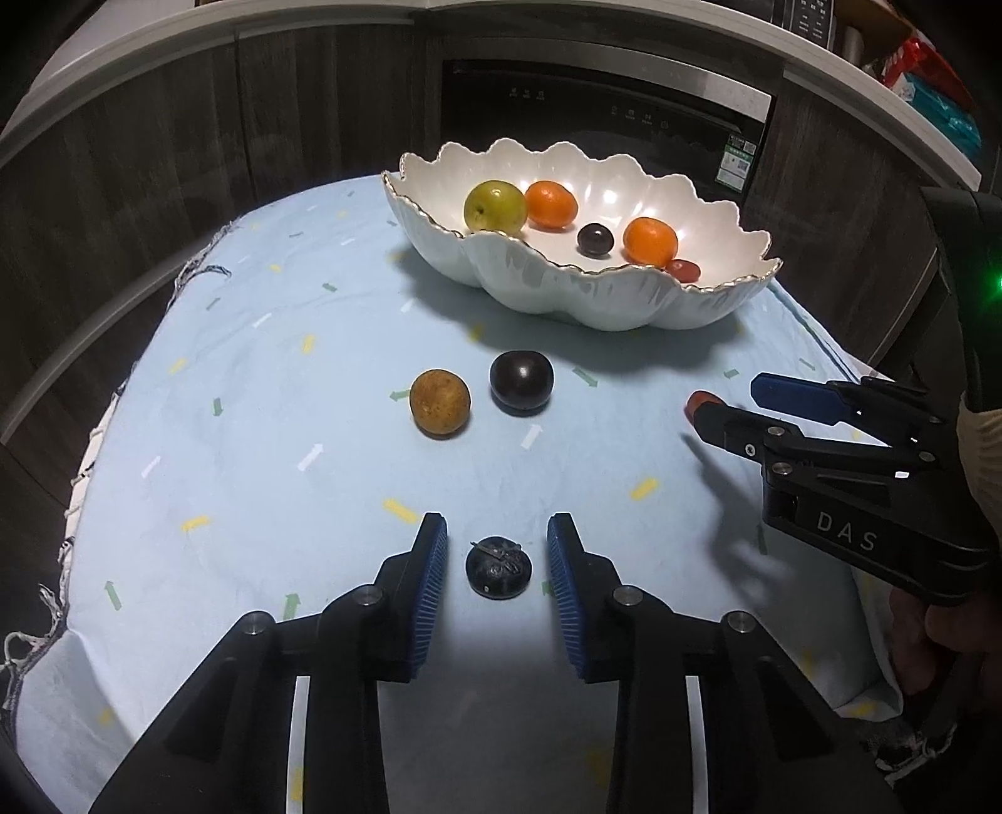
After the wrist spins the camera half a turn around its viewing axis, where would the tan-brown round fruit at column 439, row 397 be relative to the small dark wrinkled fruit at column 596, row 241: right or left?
right
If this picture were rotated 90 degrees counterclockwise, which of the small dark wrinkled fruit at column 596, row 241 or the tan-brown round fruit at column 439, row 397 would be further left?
the small dark wrinkled fruit
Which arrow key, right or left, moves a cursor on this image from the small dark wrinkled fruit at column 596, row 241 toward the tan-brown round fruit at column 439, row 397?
left
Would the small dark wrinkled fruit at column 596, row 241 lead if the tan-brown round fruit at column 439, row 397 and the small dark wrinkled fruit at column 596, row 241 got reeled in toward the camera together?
no
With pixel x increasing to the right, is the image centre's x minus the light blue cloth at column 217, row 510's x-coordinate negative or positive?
positive
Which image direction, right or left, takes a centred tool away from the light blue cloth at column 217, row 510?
right
